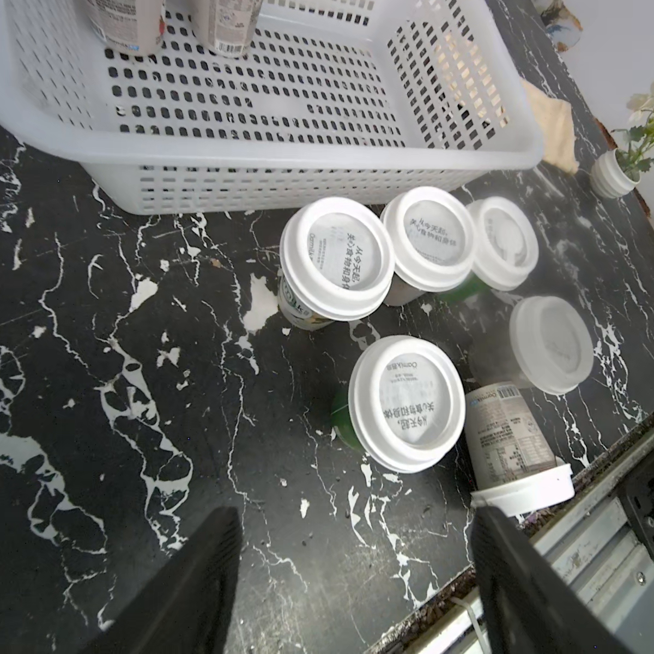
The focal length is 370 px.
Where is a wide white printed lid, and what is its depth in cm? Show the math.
Pixel: (336, 248)
Endpoints: (310, 204), (366, 315)
Span in pixels = √((366 - 310)² + (315 - 204)²) = 124 px
Real span ≈ 6.8 cm
Depth = focal length × real span / span in pixels = 370 × 6.8 / 124 = 20.3 cm
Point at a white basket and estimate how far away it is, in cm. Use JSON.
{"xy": [373, 101], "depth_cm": 37.7}
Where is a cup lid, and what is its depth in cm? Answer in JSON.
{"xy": [551, 339], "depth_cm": 28.0}
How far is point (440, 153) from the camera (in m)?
0.23
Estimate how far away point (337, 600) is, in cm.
22.5
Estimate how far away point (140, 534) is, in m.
0.20
